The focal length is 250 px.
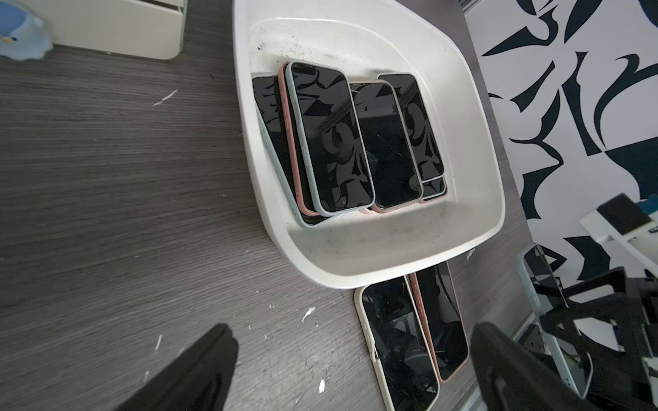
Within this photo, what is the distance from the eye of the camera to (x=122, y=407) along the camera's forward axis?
0.061 metres

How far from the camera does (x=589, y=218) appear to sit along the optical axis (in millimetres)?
247

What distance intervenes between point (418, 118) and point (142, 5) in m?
0.303

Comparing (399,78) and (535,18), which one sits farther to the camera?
(535,18)

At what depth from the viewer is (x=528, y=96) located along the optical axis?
0.575 metres

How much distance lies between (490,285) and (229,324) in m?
0.418

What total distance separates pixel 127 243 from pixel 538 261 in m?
0.406

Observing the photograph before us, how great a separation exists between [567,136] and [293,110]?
0.649 m

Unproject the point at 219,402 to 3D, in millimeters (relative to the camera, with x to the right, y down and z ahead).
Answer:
(-36, 62, 91)

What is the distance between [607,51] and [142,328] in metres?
0.827

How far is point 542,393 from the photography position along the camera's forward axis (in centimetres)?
6.2

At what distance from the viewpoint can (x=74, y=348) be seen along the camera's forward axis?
0.164 meters

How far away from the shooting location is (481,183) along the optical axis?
36.4 centimetres

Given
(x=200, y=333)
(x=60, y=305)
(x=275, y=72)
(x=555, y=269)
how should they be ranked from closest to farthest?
1. (x=60, y=305)
2. (x=200, y=333)
3. (x=275, y=72)
4. (x=555, y=269)

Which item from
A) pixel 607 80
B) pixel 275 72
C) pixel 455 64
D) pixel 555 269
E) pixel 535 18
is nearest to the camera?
pixel 275 72

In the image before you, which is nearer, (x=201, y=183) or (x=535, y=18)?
(x=201, y=183)

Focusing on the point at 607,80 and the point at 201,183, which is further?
the point at 607,80

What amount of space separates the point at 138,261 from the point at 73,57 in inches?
5.59

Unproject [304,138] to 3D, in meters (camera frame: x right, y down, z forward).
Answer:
(-0.022, -0.059, 0.238)

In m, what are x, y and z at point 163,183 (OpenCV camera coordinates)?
(-0.125, -0.016, 0.202)

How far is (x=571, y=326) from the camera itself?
24.3 cm

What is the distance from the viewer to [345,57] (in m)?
0.328

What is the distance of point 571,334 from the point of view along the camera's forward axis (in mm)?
244
